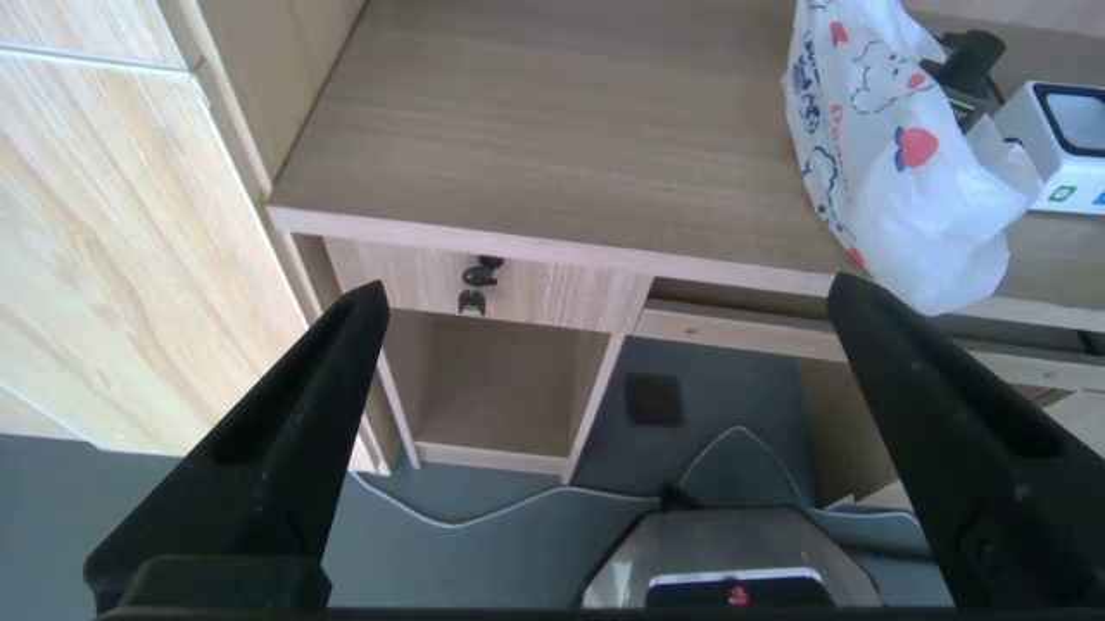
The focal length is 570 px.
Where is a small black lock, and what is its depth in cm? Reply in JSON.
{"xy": [470, 302], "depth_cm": 51.4}
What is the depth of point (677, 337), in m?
0.580
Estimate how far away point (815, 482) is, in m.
1.106
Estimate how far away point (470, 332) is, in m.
1.083
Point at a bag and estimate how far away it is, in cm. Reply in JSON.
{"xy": [919, 188], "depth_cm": 37.9}
